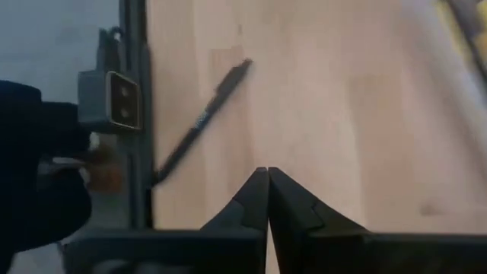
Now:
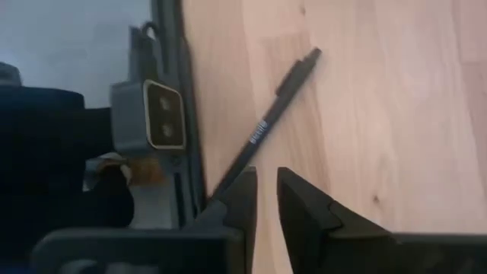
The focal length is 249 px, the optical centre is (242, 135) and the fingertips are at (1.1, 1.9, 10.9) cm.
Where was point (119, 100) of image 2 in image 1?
[86, 85]
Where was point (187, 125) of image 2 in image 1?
[143, 112]
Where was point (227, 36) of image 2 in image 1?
[181, 45]
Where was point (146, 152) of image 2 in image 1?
[105, 126]
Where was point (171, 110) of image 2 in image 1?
[129, 96]
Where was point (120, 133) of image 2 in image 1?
[84, 111]
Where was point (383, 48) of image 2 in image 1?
[296, 63]
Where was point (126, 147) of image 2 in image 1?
[89, 121]
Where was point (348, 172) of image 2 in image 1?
[265, 160]
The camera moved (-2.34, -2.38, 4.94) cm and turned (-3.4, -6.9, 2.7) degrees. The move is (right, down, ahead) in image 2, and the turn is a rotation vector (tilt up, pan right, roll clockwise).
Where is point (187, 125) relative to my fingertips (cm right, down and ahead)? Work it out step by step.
In image 1: (143, 112)
Lens distortion: small
Without the rotation = (143, 112) rotated by (3.4, 6.9, -2.7) degrees = (175, 102)
Shift in y = 102 - 125 = -23 px
Pixels from centre = 102 - 135 = -33 px
Depth = (focal length · move down - pixels from centre · move ahead) / shift = (249 · (-2.38) - (-33) · 4.94) / (-23) = (-592.62 - (-163.02)) / (-23) = -429.6 / (-23) = 18.7 cm
Right of the camera = (x - centre x) · depth / focal length = (187 - 242) · 18.7 / 249 = -4.1 cm
Down from the camera = (y - centre y) · depth / focal length = (125 - 135) · 18.7 / 249 = -0.8 cm
From the fingertips = (right, down, depth) - fingertips = (-4.1, -0.8, 18.7) - (1.1, 1.9, 10.9) = (-5.2, -2.7, 7.8) cm
Would closing now pinch that exact spot? no
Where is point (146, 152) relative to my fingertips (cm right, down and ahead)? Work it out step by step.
In image 1: (105, 126)
Lens distortion: small
Without the rotation = (105, 126) rotated by (3.4, 6.9, -2.7) degrees = (141, 118)
Shift in y = 118 - 152 = -34 px
Pixels from centre = 118 - 135 = -17 px
Depth = (focal length · move down - pixels from centre · move ahead) / shift = (249 · (-2.38) - (-17) · 4.94) / (-34) = (-592.62 - (-83.98)) / (-34) = -508.64 / (-34) = 15.0 cm
Right of the camera = (x - centre x) · depth / focal length = (146 - 242) · 15.0 / 249 = -5.8 cm
Down from the camera = (y - centre y) · depth / focal length = (152 - 135) · 15.0 / 249 = 1.0 cm
From the fingertips = (right, down, depth) - fingertips = (-5.8, 1.0, 15.0) - (1.1, 1.9, 10.9) = (-6.9, -0.9, 4.1) cm
Would closing now pinch that exact spot? no
